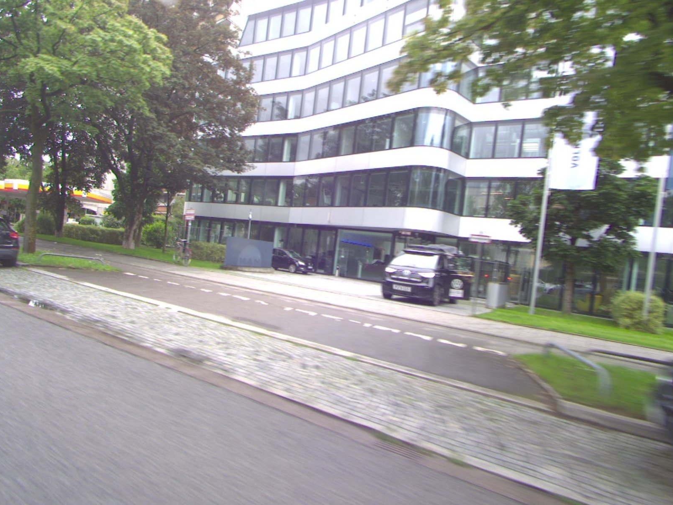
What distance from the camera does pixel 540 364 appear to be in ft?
21.7

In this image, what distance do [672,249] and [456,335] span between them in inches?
667

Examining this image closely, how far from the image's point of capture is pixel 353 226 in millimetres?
26368

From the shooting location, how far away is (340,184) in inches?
1105

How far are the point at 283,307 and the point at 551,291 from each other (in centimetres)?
1741

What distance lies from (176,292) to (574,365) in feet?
29.6

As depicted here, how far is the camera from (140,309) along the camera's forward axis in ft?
27.8

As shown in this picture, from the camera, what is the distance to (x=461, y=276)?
1458cm

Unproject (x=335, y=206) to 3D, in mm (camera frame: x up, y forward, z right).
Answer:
(2913, 27588, -82)

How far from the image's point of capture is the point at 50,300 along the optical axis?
8.42 meters

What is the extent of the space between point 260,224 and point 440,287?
2050cm

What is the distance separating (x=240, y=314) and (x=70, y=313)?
126 inches

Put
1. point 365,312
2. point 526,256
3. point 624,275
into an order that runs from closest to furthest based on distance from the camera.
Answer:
1. point 365,312
2. point 624,275
3. point 526,256

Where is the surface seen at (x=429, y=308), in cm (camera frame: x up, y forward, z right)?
(-163, 1258, 281)

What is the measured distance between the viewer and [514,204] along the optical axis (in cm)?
1917

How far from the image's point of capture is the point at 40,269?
40.7ft

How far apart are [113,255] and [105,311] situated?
1276 cm

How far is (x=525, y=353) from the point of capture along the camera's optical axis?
7356mm

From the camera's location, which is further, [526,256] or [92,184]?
[92,184]

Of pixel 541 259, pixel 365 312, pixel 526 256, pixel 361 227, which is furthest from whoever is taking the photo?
pixel 361 227

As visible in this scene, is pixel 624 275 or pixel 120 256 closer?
pixel 120 256

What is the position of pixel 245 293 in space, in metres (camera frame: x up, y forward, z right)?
(-1.11, 11.63, -2.56)

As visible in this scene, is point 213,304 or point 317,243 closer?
point 213,304
